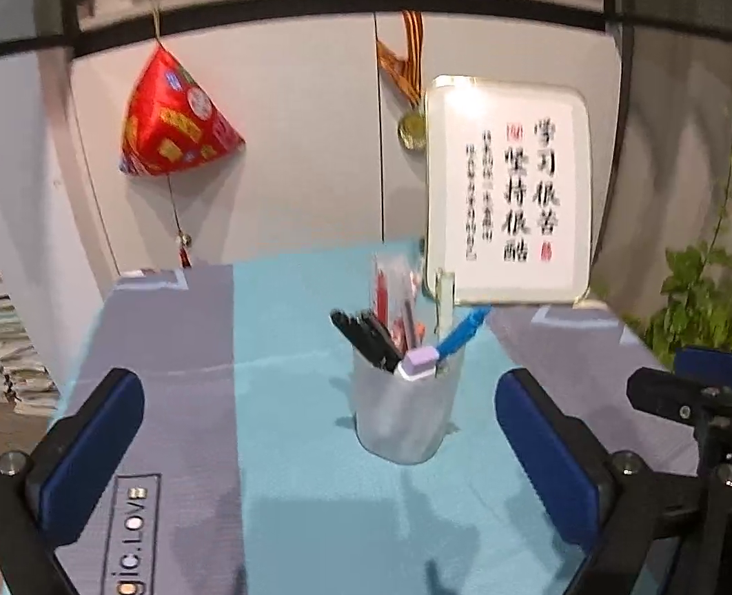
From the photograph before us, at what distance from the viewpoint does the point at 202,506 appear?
0.261 m

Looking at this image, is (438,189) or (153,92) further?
(153,92)

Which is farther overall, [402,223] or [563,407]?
[402,223]

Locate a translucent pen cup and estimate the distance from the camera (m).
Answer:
(405, 411), 0.265 m

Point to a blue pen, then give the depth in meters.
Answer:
[463, 328], 0.248 meters

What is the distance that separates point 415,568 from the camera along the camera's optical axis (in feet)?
0.747

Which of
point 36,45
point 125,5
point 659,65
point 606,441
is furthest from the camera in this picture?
point 659,65

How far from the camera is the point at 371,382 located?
26.7 centimetres

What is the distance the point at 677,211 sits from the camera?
0.704 m

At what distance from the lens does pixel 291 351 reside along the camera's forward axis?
15.79 inches

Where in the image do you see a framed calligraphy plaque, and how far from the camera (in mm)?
(507, 196), 427 mm

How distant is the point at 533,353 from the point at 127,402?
0.368 meters

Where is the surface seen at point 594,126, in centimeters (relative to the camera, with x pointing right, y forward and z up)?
(49.3, 74.7, 34.2)

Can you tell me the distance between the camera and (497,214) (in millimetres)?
432

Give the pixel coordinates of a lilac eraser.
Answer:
(419, 361)

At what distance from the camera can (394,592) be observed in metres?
0.214

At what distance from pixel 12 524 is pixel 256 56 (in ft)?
2.209

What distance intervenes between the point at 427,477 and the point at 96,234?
0.701m

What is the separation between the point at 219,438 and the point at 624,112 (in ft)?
3.242

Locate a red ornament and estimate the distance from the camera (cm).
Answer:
[178, 126], 49.0 cm

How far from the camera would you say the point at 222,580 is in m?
0.215

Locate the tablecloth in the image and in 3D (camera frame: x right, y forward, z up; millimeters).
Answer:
(308, 491), at (-38, 278, -140)

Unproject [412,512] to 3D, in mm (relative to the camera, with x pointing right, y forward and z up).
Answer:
(34, 264, -148)
